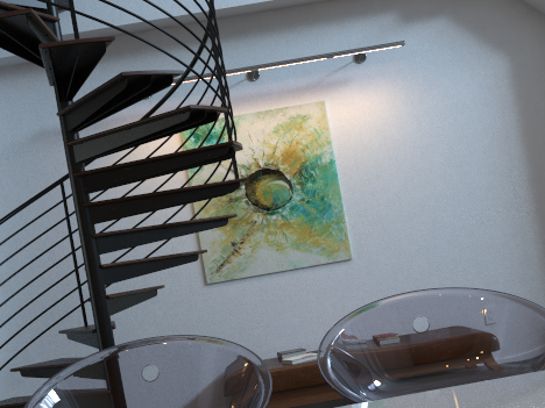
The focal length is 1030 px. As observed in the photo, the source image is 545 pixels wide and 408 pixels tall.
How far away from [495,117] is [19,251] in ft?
11.9

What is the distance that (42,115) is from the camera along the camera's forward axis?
765 centimetres

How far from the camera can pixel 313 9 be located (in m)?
7.78

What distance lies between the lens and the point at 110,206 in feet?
20.2

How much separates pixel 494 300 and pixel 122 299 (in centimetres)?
432

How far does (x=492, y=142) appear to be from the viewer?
777 cm

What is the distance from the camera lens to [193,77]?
7.42m

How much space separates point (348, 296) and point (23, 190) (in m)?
2.53

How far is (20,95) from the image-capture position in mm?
7646

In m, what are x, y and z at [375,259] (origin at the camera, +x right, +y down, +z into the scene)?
(0.77, 0.42, 7.68)

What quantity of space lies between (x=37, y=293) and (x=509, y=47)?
156 inches

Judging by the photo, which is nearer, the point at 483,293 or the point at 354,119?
the point at 483,293

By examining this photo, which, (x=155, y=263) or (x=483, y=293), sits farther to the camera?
(x=155, y=263)

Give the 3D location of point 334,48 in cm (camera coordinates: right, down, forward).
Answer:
(46, -116, 777)

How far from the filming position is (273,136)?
7695 millimetres

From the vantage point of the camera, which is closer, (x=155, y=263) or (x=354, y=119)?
(x=155, y=263)

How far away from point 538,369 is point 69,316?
5.78 m

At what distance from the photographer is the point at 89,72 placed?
5.69m

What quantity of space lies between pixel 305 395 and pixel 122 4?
3.06m

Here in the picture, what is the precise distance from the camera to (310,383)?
6687 mm

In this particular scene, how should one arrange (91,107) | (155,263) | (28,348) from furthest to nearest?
(28,348) > (155,263) > (91,107)

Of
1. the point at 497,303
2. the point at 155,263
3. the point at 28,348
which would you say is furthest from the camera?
the point at 28,348

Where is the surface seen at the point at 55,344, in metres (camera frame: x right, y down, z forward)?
(-1.60, 1.04, 7.54)
